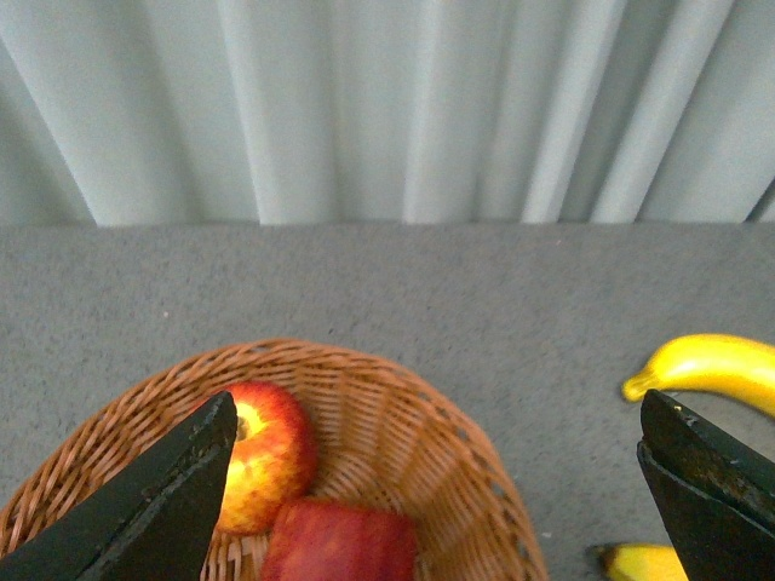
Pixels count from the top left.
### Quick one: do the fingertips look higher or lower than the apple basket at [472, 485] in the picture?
The fingertips are higher in the picture.

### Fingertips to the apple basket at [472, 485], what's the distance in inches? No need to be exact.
Right now, the apple basket at [472, 485] is 6 inches from the gripper tips.

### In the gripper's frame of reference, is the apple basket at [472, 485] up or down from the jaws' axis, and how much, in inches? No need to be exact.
For the arm to point straight at the apple basket at [472, 485], its up/down shift in gripper coordinates is 5 inches down.

